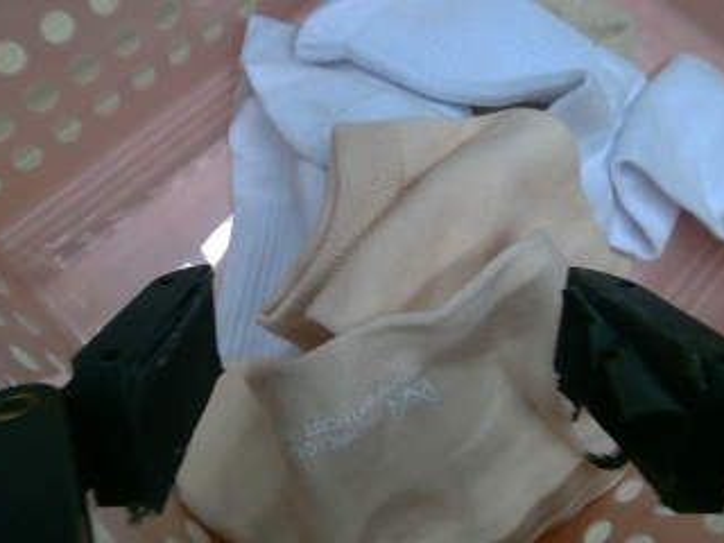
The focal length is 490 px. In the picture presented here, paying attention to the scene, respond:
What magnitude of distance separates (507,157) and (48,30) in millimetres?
125

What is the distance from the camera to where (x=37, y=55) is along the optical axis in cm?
12.9

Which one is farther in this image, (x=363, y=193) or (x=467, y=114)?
(x=467, y=114)

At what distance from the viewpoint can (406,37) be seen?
0.17 m

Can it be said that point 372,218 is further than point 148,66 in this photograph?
No

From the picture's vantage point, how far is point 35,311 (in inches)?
5.78

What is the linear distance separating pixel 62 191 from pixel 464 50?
0.15 metres

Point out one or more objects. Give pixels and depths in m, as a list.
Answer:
- beige sock (408, 374): 0.109 m

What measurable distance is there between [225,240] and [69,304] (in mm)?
54

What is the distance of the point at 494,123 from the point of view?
0.426ft

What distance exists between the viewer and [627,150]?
0.17 meters

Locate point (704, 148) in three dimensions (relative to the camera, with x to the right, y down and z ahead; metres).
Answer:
(0.127, -0.046, 0.185)

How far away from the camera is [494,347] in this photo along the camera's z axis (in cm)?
10.5

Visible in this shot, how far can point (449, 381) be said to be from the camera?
11.4 centimetres

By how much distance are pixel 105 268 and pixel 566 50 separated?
0.18 metres

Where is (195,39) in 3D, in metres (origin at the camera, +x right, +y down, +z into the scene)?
(-0.058, -0.080, 0.167)

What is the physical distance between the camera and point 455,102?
165 mm

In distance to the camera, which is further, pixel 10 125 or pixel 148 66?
pixel 148 66
